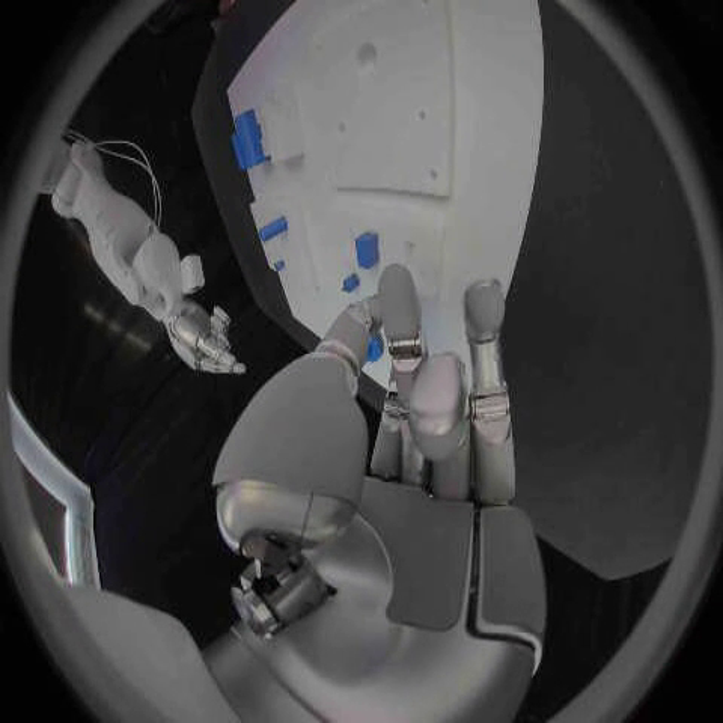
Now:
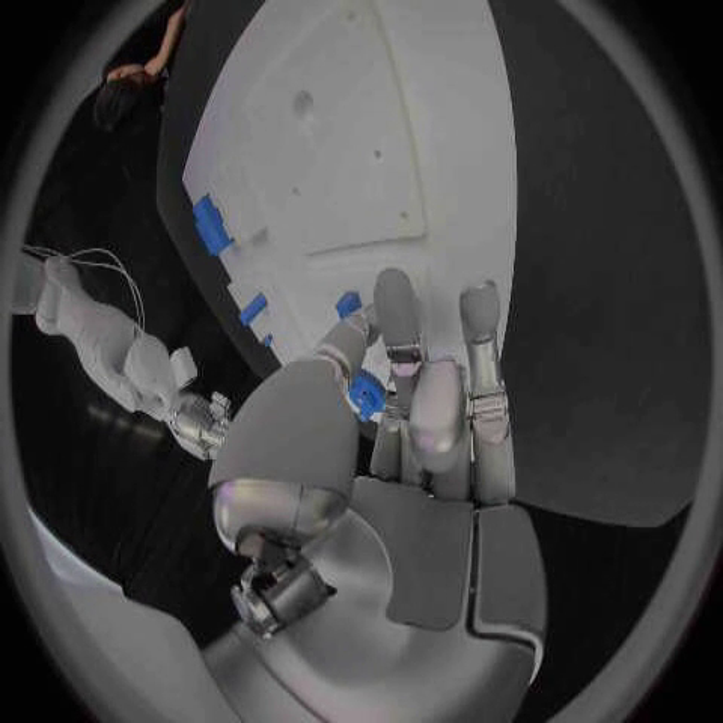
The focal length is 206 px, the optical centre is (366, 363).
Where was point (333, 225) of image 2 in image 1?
[368, 166]
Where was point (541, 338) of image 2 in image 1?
[534, 330]
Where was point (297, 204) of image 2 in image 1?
[339, 138]
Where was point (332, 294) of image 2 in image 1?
[352, 230]
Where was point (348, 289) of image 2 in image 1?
[368, 230]
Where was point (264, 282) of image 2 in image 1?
[288, 206]
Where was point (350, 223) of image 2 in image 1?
[383, 169]
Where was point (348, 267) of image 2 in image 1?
[373, 209]
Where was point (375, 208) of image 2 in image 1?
[409, 162]
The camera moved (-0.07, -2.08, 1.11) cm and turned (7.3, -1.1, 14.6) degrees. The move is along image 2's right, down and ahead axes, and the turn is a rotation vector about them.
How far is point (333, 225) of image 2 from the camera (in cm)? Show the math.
Match in image 1: (368, 166)
Lens distortion: too large to triangulate
Estimated depth ≈ 12.8 cm
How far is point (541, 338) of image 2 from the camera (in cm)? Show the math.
Match in image 1: (534, 330)
Lens distortion: too large to triangulate
Estimated depth ≈ 11.0 cm
